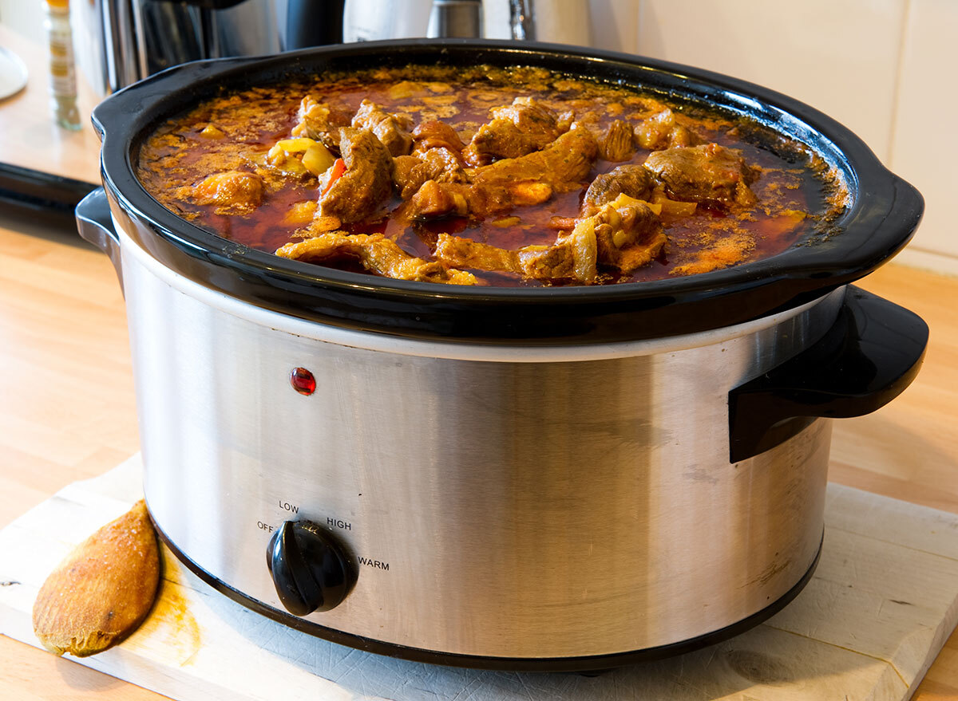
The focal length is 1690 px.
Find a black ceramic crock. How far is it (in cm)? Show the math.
Pixel: (512, 309)
Opposite edges: (104, 183), (909, 234)
Size in pixels = √((909 - 104)² + (234 - 183)²) = 807 px
True size ≈ 32.3 cm
Depth = focal length · true size / size in pixels = 1690 · 32.3 / 807 = 67.6 cm
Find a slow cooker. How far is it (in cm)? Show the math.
Pixel: (497, 408)
Opposite edges: (140, 391), (900, 391)
Size in pixels = 900 - 140 = 760 px
True size ≈ 32.1 cm
Depth = focal length · true size / size in pixels = 1690 · 32.1 / 760 = 71.4 cm
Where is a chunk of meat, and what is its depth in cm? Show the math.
Pixel: (372, 257)
Opposite edges: (279, 248), (477, 281)
Size in pixels = √((477 - 279)² + (281 - 248)²) = 201 px
True size ≈ 8.5 cm
Depth = focal length · true size / size in pixels = 1690 · 8.5 / 201 = 71.5 cm
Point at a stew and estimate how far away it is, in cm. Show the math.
Pixel: (488, 176)
Opposite edges: (138, 162), (842, 195)
Size in pixels = √((842 - 138)² + (195 - 162)²) = 705 px
True size ≈ 33.3 cm
Depth = focal length · true size / size in pixels = 1690 · 33.3 / 705 = 79.8 cm
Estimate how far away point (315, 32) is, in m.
0.996
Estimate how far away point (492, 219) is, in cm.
77.5
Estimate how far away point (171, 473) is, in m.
0.787
